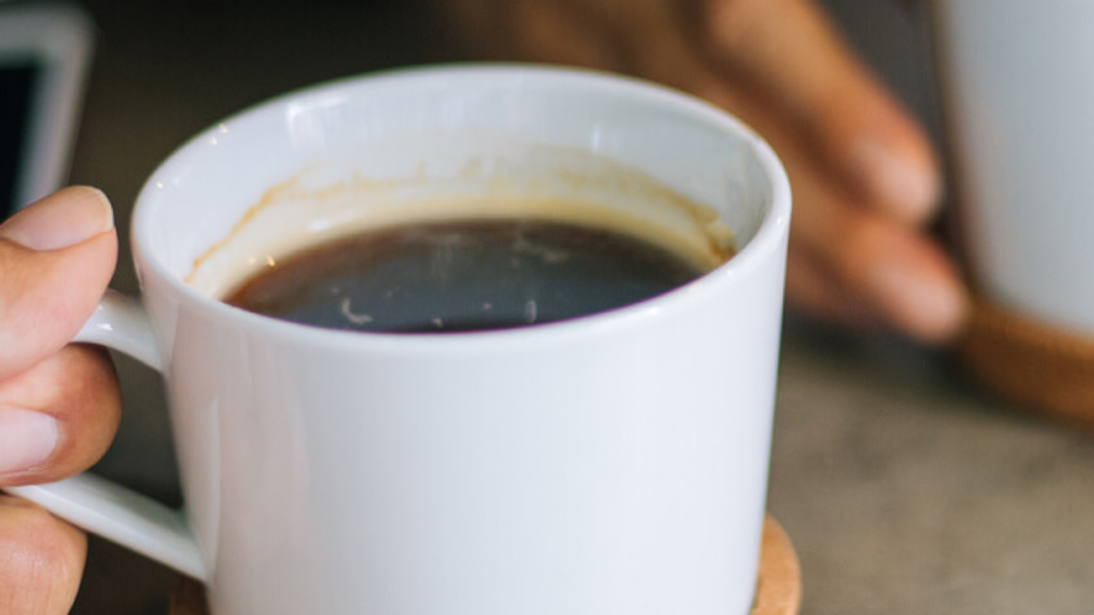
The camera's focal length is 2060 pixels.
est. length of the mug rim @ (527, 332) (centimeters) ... 8
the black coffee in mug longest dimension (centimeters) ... 7
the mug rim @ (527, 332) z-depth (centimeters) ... 23
